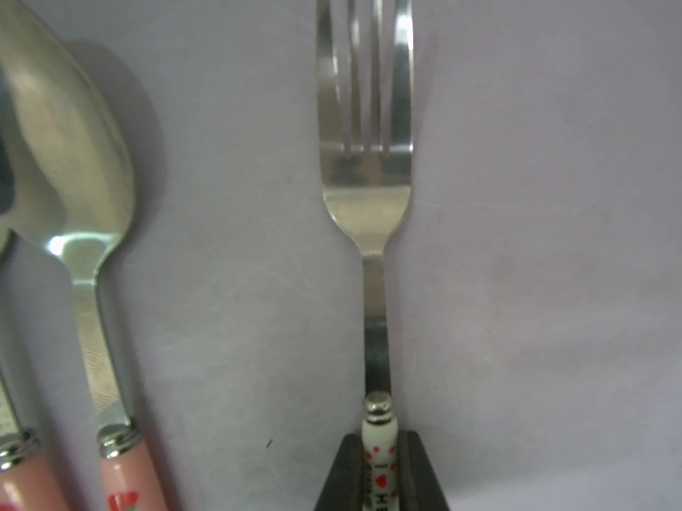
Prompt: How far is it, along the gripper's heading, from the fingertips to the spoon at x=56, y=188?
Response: 0.5 in

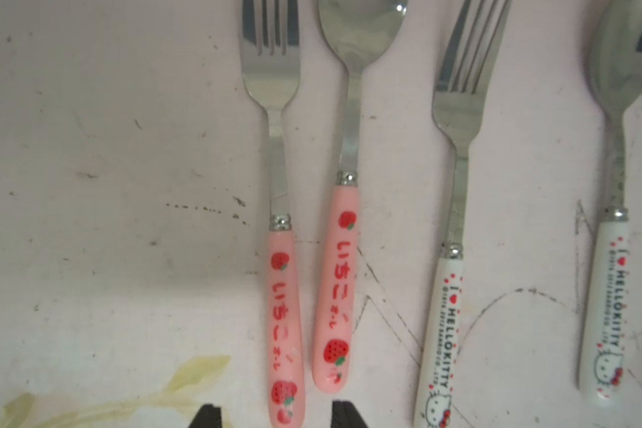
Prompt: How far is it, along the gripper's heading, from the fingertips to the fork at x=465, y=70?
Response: 3.6 in

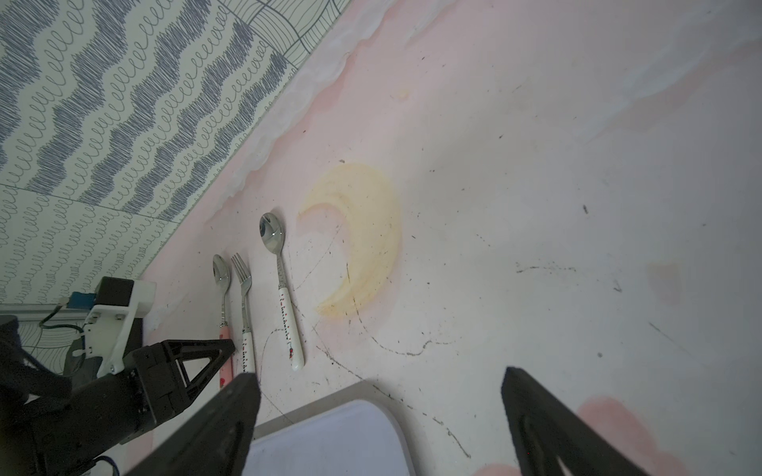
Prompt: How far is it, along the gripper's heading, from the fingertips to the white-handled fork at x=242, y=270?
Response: 9.6 in

